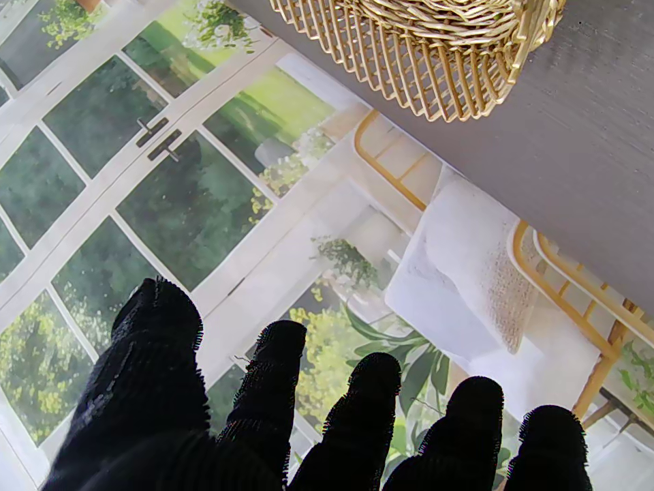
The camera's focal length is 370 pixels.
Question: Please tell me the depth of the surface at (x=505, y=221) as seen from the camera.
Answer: about 52.9cm

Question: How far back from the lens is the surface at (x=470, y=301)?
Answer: about 51.5cm

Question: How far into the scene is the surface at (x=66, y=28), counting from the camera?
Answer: about 77.4cm

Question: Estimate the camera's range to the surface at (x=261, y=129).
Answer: about 63.3cm

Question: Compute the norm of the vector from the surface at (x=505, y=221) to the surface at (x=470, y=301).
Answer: about 12.2cm

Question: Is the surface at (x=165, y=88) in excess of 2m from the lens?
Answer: no

